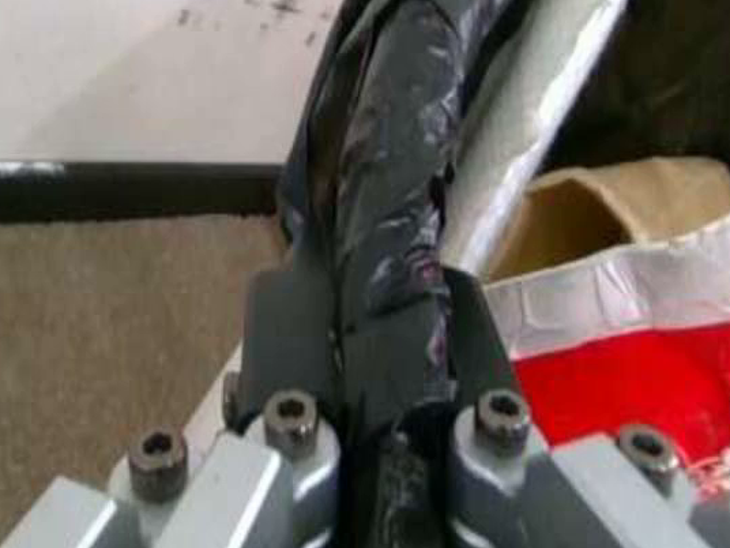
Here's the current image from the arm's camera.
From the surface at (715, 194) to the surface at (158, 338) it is 44.6 cm.
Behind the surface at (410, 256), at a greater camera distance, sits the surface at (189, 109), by 41.1 cm.
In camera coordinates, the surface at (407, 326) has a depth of 9.3 cm.
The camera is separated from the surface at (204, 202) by 59.5 cm.
